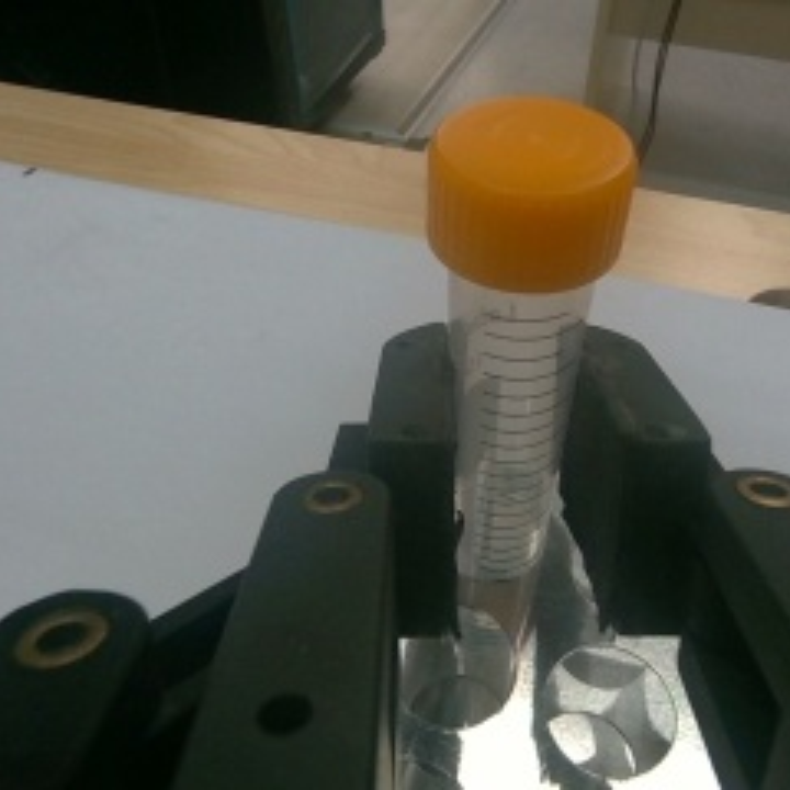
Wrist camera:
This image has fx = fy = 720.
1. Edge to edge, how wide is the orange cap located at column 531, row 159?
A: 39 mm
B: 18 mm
B: 18 mm
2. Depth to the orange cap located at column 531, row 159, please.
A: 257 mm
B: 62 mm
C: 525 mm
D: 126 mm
B: 62 mm
